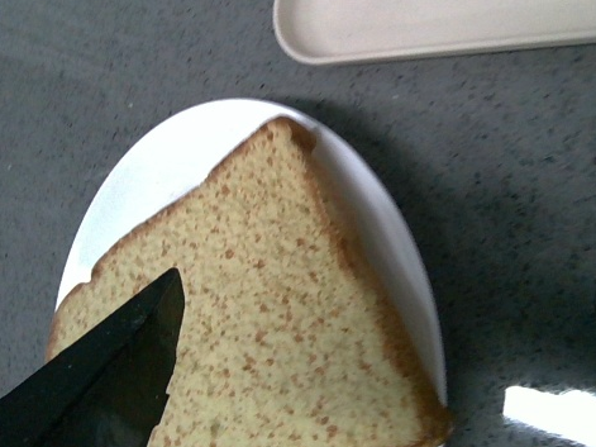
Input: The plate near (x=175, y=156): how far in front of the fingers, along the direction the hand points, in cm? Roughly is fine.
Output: I'd say 15 cm.
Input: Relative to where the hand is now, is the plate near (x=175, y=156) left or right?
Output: That's left.
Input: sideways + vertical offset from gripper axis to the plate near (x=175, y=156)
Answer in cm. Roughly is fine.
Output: Move 9 cm to the left and 5 cm down.
